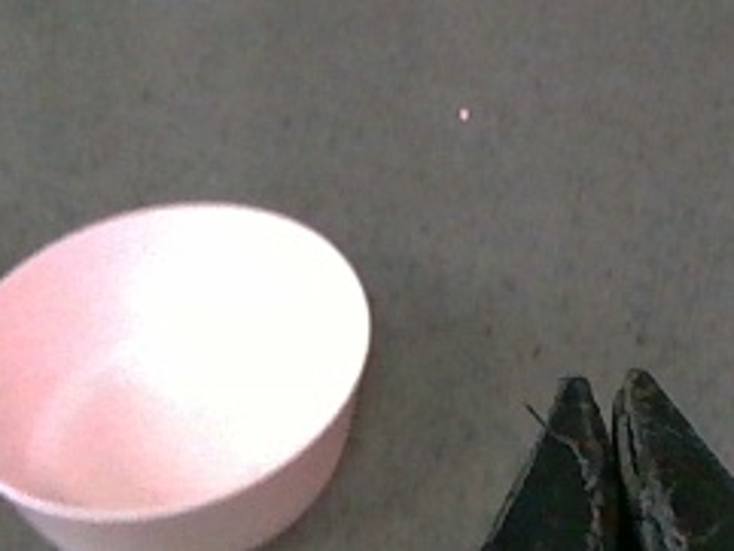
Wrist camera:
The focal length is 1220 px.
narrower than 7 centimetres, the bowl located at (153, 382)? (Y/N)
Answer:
N.
